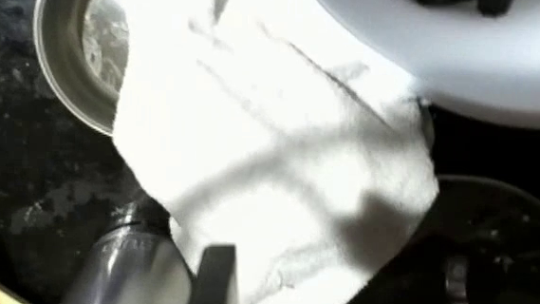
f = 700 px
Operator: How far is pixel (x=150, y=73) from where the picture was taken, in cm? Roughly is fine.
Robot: 35 cm
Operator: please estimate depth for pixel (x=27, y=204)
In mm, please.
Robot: 414 mm
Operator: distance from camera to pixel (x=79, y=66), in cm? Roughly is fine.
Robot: 39 cm
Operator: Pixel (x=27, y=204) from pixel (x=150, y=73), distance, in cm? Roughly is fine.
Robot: 13 cm
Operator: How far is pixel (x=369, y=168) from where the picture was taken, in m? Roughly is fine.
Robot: 0.33 m
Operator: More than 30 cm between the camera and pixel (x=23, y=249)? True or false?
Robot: true
